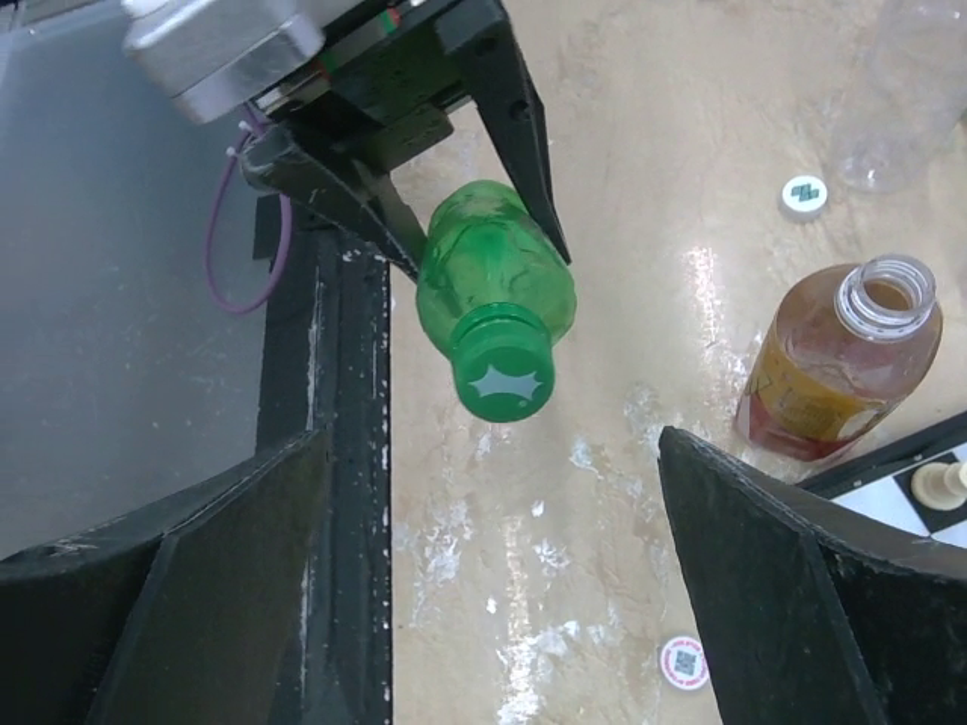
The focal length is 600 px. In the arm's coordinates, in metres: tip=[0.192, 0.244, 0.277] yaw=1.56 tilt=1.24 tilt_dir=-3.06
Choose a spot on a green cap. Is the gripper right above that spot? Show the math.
Green cap: pixel (502, 358)
Going straight down, the gripper lands at: (592, 531)
Offset right in the image ≈ 0.002 m
Offset up in the image ≈ 0.025 m
Image right, in the arm's axes = (cos(yaw), sin(yaw)) = (cos(1.56), sin(1.56)) = (0.011, 1.000)
Image up, in the arm's axes = (-sin(yaw), cos(yaw)) = (-1.000, 0.011)
Move = offset right × image right + offset up × image up = 0.002 × (0.011, 1.000) + 0.025 × (-1.000, 0.011) = (-0.025, 0.002) m
Target = tip + move = (0.192, 0.244) + (-0.025, 0.002) = (0.167, 0.246) m
Length of the move = √((-0.025)² + 0.002²) = 0.025 m
Lined up (within 0.02 m)? 0.025 ≥ 0.02, so no
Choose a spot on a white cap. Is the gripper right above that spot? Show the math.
White cap: pixel (804, 197)
Going straight down, the gripper lands at: (592, 531)
Offset right in the image ≈ 0.161 m
Offset up in the image ≈ 0.219 m
Image right, in the arm's axes = (cos(yaw), sin(yaw)) = (cos(1.56), sin(1.56)) = (0.011, 1.000)
Image up, in the arm's axes = (-sin(yaw), cos(yaw)) = (-1.000, 0.011)
Move = offset right × image right + offset up × image up = 0.161 × (0.011, 1.000) + 0.219 × (-1.000, 0.011) = (-0.217, 0.163) m
Target = tip + move = (0.192, 0.244) + (-0.217, 0.163) = (-0.025, 0.407) m
Length of the move = √((-0.217)² + 0.163²) = 0.271 m
Lined up (within 0.02 m)? 0.271 ≥ 0.02, so no
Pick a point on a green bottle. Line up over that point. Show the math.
Green bottle: pixel (494, 290)
Going straight down, the gripper lands at: (592, 531)
Offset right in the image ≈ -0.005 m
Offset up in the image ≈ 0.056 m
Image right, in the arm's axes = (cos(yaw), sin(yaw)) = (cos(1.56), sin(1.56)) = (0.011, 1.000)
Image up, in the arm's axes = (-sin(yaw), cos(yaw)) = (-1.000, 0.011)
Move = offset right × image right + offset up × image up = -0.005 × (0.011, 1.000) + 0.056 × (-1.000, 0.011) = (-0.056, -0.004) m
Target = tip + move = (0.192, 0.244) + (-0.056, -0.004) = (0.136, 0.240) m
Length of the move = √((-0.056)² + (-0.004)²) = 0.056 m
Lined up before moving (within 0.02 m)? 0.056 ≥ 0.02, so no
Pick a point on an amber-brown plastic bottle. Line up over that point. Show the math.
Amber-brown plastic bottle: pixel (851, 343)
Going straight down, the gripper lands at: (592, 531)
Offset right in the image ≈ 0.120 m
Offset up in the image ≈ 0.055 m
Image right, in the arm's axes = (cos(yaw), sin(yaw)) = (cos(1.56), sin(1.56)) = (0.011, 1.000)
Image up, in the arm's axes = (-sin(yaw), cos(yaw)) = (-1.000, 0.011)
Move = offset right × image right + offset up × image up = 0.120 × (0.011, 1.000) + 0.055 × (-1.000, 0.011) = (-0.054, 0.121) m
Target = tip + move = (0.192, 0.244) + (-0.054, 0.121) = (0.138, 0.365) m
Length of the move = √((-0.054)² + 0.121²) = 0.133 m
Lined up before moving (within 0.02 m)? 0.133 ≥ 0.02, so no
